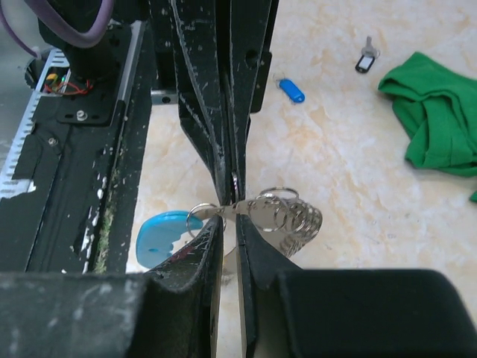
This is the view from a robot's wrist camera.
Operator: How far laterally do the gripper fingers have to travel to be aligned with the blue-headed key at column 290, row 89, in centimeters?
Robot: Right: 8.2 cm.
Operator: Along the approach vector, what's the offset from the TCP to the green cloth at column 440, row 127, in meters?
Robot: 0.206 m.
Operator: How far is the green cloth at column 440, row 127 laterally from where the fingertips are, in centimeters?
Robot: Right: 26.0 cm.
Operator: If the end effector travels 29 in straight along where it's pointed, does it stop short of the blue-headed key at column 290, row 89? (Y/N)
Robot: N.
